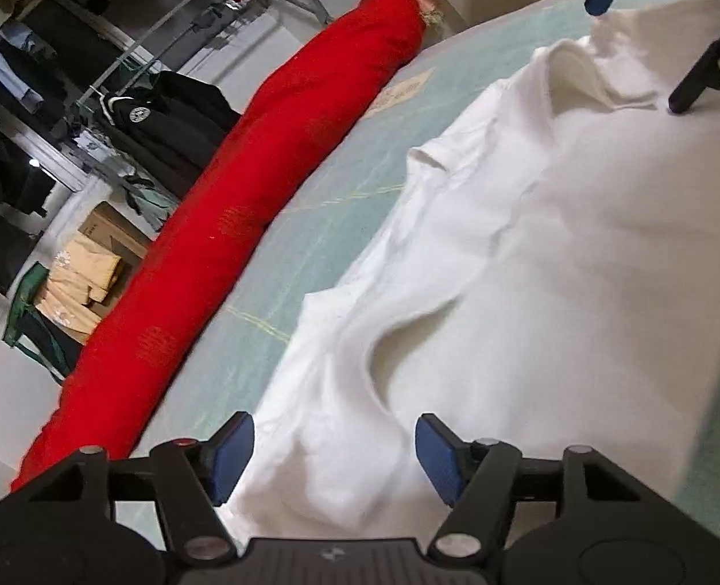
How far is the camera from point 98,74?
191.6cm

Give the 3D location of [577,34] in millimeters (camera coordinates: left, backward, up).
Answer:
(-227, -343, 270)

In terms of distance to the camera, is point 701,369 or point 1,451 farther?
point 1,451

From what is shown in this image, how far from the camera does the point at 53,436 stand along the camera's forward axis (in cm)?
54.1

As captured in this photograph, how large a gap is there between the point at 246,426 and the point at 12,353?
2499 millimetres

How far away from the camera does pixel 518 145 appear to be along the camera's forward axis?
26.3cm

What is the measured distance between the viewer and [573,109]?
0.240 meters

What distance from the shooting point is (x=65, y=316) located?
144.0 cm

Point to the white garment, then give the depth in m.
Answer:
(567, 255), 0.181 m

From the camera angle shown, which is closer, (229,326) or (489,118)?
(489,118)

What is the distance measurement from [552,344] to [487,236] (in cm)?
8.3

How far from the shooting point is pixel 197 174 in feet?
4.314

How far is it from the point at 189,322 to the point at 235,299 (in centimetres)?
8.8

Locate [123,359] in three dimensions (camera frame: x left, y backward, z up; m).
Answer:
(0.343, -0.551, -0.093)

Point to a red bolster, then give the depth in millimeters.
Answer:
[234,232], 621 millimeters

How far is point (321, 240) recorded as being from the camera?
1.475ft

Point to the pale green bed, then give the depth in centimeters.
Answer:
[326, 209], 49.6 centimeters

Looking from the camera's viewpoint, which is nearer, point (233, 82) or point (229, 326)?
point (229, 326)

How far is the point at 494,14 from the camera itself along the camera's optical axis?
1.446 metres

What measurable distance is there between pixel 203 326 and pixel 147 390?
0.411 ft
